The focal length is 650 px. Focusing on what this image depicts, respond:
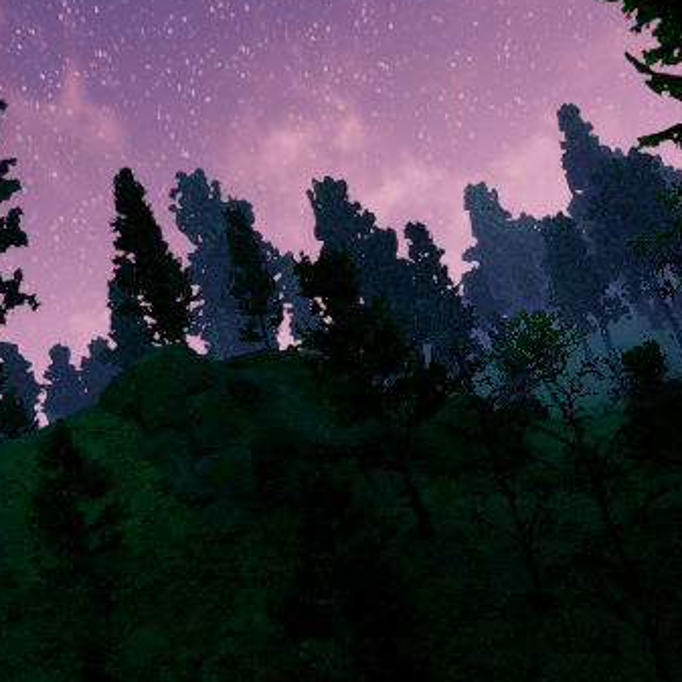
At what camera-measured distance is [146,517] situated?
31653 millimetres

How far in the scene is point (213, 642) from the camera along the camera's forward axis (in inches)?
727

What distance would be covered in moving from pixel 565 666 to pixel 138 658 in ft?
36.6

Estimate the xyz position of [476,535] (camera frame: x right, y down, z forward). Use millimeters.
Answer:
(5100, 7501, 25613)

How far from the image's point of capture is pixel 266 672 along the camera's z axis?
16820 mm

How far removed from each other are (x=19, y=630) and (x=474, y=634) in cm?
1375

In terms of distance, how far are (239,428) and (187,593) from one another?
50.9ft

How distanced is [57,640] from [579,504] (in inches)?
832

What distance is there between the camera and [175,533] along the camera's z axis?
30.8 metres

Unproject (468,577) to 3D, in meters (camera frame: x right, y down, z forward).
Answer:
(3.91, 7.47, 20.92)

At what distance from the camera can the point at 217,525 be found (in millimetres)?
31312

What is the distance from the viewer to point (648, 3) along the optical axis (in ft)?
34.9

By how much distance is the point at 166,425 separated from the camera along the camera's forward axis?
35.2 m

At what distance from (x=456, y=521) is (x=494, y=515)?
1.84 m

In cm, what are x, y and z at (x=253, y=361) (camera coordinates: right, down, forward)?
(-714, 158, 5091)

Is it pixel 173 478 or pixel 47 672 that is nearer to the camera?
pixel 47 672

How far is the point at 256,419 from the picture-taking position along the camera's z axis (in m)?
39.3

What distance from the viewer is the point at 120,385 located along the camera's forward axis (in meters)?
37.3

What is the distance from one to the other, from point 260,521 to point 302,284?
1099 cm
